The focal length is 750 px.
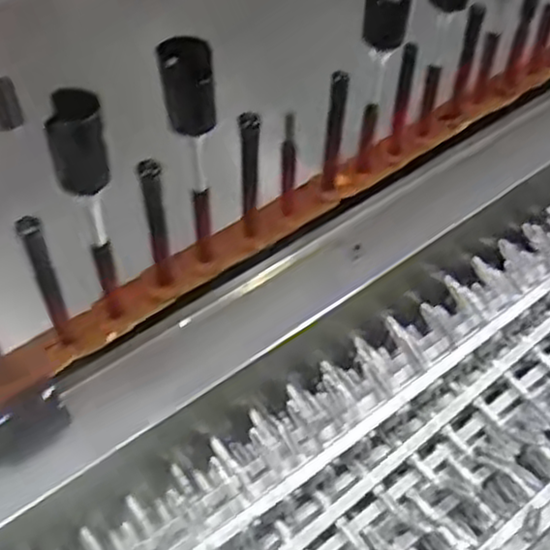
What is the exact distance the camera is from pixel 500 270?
0.828m

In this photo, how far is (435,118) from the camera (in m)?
0.844

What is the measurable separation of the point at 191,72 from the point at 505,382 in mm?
421

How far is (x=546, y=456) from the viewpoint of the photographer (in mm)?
718

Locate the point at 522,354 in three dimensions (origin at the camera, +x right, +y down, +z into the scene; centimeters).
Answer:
(25.2, 8.1, 74.9)

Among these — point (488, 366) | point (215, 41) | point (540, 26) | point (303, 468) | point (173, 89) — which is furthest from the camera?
point (215, 41)

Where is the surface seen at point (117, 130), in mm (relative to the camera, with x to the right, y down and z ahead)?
(-239, -220, 1160)

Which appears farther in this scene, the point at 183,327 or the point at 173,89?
the point at 183,327

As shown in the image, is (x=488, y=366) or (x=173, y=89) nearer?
(x=173, y=89)

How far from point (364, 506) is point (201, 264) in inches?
10.65

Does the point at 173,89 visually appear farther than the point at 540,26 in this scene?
No

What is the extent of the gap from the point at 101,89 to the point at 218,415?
1.995 feet

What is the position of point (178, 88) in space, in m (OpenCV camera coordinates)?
(-0.075, -0.145, 0.591)

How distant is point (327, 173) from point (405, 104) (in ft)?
0.371

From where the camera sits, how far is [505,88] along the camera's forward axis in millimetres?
895

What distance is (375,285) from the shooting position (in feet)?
2.773

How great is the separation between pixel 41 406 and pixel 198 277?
184 millimetres

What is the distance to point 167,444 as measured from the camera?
72.0cm

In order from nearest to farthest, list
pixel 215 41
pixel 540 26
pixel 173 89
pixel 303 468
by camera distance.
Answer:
pixel 173 89
pixel 303 468
pixel 540 26
pixel 215 41

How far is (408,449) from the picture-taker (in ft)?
2.218

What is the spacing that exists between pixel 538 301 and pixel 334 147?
0.904ft

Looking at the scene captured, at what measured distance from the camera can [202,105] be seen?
603mm

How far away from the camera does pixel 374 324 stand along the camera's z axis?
0.839 meters
